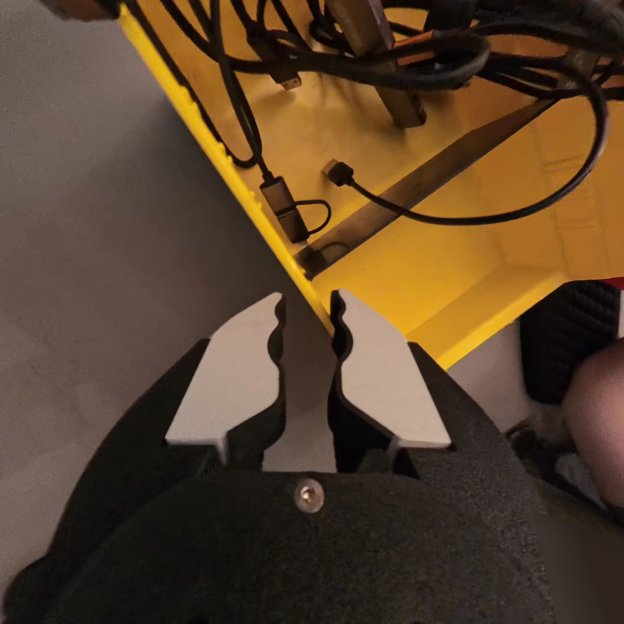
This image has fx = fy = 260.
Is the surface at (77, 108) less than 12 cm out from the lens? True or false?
false
